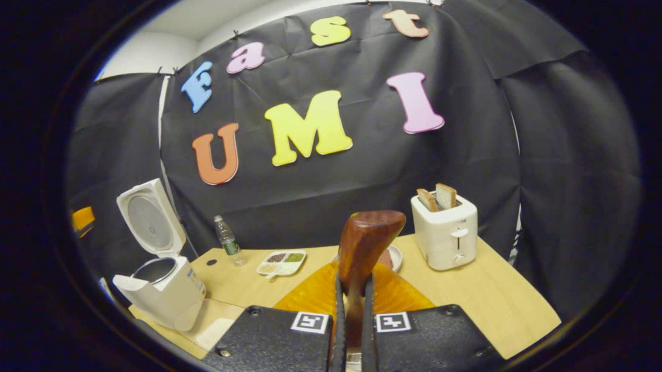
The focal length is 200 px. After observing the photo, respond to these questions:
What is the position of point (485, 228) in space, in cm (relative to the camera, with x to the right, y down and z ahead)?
(74.3, 23.9, 68.9)

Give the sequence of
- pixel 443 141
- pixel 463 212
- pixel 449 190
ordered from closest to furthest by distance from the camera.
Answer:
pixel 463 212, pixel 449 190, pixel 443 141

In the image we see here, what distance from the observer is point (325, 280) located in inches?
4.15

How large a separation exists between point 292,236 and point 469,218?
0.765m

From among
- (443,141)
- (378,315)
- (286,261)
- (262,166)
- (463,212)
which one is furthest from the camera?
(262,166)

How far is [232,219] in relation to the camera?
0.922 meters

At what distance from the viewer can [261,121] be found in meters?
0.851

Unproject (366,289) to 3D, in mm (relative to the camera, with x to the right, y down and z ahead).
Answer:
(18, 64, 89)

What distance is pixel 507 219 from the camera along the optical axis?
628 millimetres

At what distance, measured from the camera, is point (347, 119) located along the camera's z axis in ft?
2.561

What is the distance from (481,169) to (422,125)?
353 millimetres

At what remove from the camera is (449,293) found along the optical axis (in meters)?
0.305

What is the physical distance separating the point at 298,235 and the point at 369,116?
0.692m

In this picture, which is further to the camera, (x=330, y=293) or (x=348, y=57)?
(x=348, y=57)

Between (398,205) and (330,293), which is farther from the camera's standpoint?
(398,205)

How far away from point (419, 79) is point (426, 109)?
174 millimetres

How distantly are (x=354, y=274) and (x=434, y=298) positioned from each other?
0.381 meters

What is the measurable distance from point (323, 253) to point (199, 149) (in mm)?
934

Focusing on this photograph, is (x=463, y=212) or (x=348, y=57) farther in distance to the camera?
(x=348, y=57)

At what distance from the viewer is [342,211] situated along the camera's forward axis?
0.842 m

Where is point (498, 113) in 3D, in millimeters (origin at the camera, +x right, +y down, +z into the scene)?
(753, -380, 564)

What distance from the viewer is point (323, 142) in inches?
32.06

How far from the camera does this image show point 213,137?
894 millimetres
